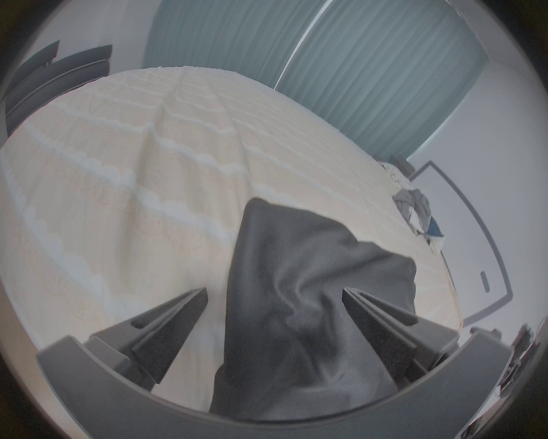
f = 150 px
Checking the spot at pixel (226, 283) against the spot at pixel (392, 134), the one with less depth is the spot at pixel (226, 283).
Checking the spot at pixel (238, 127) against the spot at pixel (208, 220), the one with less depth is the spot at pixel (208, 220).
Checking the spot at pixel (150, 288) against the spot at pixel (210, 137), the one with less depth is the spot at pixel (150, 288).
